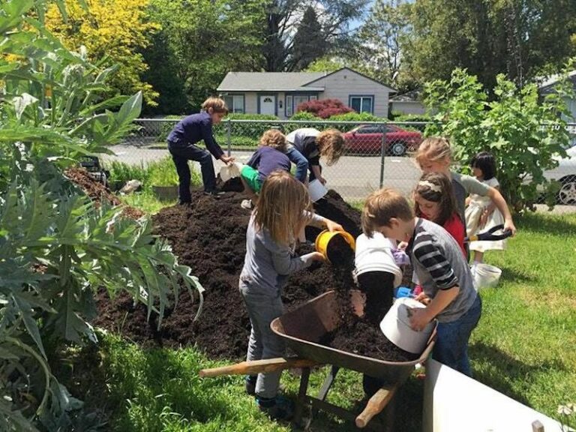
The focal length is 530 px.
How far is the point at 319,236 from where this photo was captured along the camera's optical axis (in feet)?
10.7

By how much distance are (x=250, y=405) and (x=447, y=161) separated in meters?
2.06

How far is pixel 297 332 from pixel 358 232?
2679 millimetres

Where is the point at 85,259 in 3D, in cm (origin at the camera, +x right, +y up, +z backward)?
(-97, -21, -258)

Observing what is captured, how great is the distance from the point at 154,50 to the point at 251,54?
38.5 ft

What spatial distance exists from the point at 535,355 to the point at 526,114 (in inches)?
178

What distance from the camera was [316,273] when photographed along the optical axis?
173 inches

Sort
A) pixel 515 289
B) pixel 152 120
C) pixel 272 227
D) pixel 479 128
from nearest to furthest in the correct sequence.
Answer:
1. pixel 272 227
2. pixel 515 289
3. pixel 479 128
4. pixel 152 120

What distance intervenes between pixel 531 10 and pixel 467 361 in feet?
98.5

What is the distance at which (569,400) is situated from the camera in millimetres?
3307

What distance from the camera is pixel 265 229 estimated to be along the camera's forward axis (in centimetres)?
303

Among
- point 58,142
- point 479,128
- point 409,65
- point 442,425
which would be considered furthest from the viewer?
point 409,65

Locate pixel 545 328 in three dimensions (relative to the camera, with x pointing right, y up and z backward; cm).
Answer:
(211, -92, -439)

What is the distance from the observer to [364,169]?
1553cm

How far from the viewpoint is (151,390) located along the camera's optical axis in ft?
10.5

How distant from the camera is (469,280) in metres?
2.94

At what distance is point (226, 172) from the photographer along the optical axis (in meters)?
6.95

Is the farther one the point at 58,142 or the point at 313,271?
the point at 313,271

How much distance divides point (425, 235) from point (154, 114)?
2812 cm

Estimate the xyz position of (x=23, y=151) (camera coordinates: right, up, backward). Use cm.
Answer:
(-136, 33, -275)

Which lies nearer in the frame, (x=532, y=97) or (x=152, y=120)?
(x=532, y=97)

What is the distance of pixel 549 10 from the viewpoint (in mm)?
27797

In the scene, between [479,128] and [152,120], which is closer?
[479,128]
